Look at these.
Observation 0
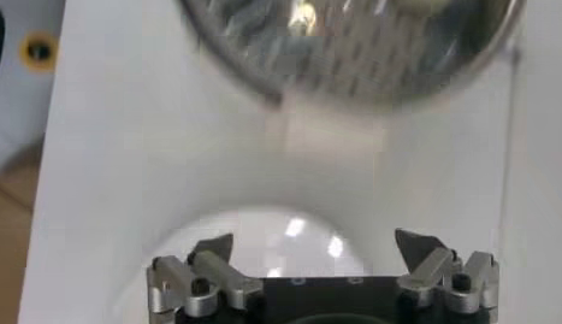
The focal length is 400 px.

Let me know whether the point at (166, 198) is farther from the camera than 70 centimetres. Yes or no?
No.
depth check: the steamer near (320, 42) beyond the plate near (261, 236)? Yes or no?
No.
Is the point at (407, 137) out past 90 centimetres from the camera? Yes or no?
No.
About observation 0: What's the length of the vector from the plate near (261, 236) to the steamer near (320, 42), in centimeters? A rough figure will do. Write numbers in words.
Twenty-three centimetres.
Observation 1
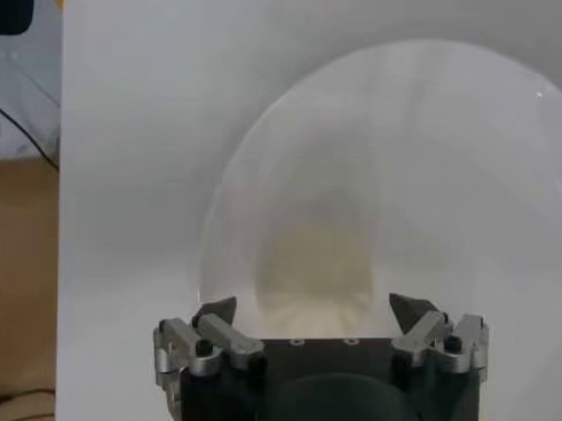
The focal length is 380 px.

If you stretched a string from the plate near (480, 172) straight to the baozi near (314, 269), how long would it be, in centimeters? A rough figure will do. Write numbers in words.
Fourteen centimetres.
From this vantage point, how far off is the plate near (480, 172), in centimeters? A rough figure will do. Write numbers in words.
Twenty-seven centimetres.
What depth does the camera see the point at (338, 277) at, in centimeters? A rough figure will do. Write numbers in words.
Twenty-six centimetres.
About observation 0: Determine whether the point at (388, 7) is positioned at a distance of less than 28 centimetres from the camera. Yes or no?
No.
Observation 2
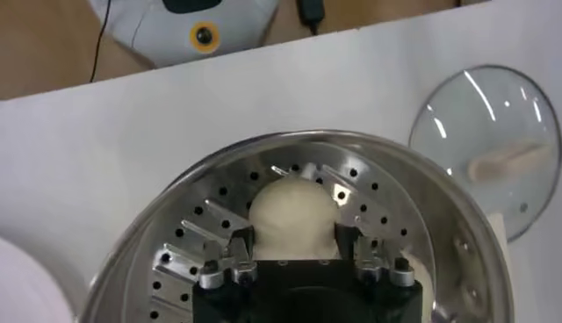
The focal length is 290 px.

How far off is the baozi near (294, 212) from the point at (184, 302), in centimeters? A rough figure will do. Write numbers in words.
Twelve centimetres.
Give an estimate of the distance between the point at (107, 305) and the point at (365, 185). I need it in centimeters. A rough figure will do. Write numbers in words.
Twenty-two centimetres.
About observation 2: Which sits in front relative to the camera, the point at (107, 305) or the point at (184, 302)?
The point at (107, 305).
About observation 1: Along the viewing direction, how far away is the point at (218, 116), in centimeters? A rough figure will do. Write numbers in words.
Twenty-six centimetres.
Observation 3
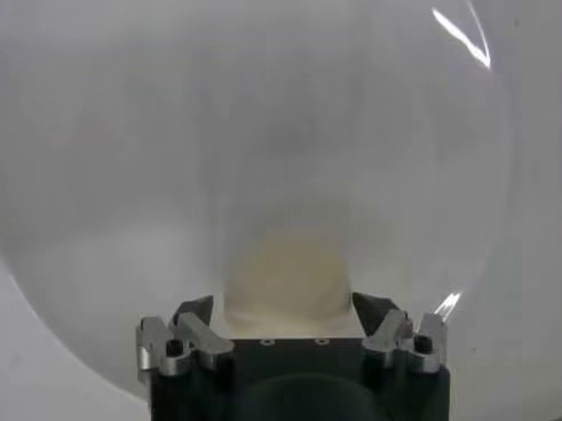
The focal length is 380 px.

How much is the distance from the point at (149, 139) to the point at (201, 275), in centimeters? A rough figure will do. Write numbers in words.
Nine centimetres.
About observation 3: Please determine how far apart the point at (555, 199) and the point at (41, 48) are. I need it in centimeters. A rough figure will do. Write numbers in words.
Thirty-seven centimetres.
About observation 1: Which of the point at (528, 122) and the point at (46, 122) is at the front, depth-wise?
The point at (528, 122).
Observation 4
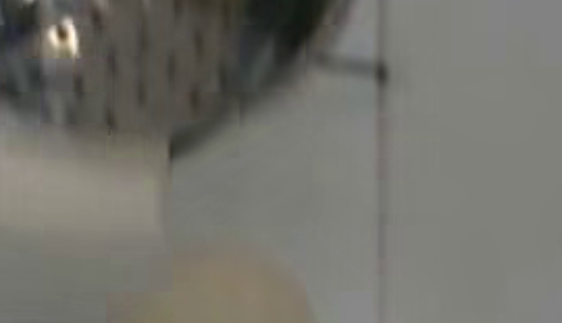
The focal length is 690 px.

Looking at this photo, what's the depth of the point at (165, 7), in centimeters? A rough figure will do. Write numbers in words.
Forty centimetres.
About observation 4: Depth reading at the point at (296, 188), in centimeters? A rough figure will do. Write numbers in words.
Fifty-nine centimetres.
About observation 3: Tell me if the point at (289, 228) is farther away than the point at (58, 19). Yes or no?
Yes.
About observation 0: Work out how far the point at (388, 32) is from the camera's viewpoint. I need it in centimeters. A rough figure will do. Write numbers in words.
Thirty-six centimetres.
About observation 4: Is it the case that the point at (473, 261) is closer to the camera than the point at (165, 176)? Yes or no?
No.
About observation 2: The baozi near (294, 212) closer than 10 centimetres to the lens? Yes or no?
No.
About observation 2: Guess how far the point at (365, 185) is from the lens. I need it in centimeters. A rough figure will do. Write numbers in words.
Twenty-six centimetres.
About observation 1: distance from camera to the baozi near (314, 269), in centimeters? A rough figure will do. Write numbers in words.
Twenty-six centimetres.
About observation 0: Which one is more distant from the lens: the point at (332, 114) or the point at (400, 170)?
The point at (400, 170).
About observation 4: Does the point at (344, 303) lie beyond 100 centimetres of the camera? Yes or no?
No.
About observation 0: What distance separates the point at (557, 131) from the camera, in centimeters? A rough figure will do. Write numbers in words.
Fifty-five centimetres.
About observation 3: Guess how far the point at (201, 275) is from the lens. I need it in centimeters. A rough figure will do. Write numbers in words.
Twenty-three centimetres.
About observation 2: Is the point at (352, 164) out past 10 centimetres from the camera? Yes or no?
Yes.
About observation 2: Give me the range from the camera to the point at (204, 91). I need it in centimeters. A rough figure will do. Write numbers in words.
Thirty-seven centimetres.
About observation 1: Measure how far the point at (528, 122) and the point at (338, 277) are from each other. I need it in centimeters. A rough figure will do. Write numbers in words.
Seventeen centimetres.
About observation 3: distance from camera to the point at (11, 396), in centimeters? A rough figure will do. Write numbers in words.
Twenty-one centimetres.
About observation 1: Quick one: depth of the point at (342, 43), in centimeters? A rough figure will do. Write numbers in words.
Twenty-six centimetres.
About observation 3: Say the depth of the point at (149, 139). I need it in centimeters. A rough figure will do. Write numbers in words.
Twenty-two centimetres.
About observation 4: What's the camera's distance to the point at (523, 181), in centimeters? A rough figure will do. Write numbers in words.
Fifty-four centimetres.
